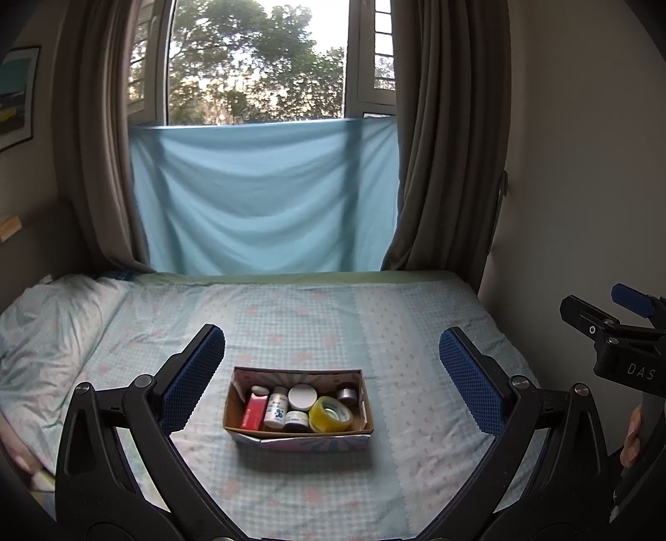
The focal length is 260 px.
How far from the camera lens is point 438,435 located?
1.549 ft

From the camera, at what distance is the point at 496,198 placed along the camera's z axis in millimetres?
898

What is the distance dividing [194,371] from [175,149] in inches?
46.89

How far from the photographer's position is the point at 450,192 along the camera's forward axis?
93.5 cm

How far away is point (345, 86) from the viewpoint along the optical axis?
91.0 centimetres

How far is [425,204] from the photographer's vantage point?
92.8cm

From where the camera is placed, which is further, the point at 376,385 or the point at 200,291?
the point at 200,291

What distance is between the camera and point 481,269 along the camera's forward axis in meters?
1.061

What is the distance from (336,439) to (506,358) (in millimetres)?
603

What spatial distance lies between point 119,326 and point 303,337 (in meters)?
0.719

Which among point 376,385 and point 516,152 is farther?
point 516,152

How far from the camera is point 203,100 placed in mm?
883

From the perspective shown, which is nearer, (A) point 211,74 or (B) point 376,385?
(B) point 376,385

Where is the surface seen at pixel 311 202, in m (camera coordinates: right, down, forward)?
(-0.092, -0.234, 1.128)

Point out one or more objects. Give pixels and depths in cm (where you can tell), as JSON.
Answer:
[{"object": "cardboard box", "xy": [362, 395], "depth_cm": 51.0}, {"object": "blue cloth", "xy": [262, 196], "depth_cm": 108.9}, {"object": "pillow", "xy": [46, 316]}, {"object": "red carton", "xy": [255, 412], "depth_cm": 49.3}, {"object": "white bottle", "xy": [276, 410], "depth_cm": 50.1}, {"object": "yellow tape roll", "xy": [331, 414], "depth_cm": 50.5}]

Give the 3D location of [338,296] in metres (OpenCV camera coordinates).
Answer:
(0.022, 0.149, 0.932)

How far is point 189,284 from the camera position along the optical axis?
932 millimetres

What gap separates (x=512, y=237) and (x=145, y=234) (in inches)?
68.16
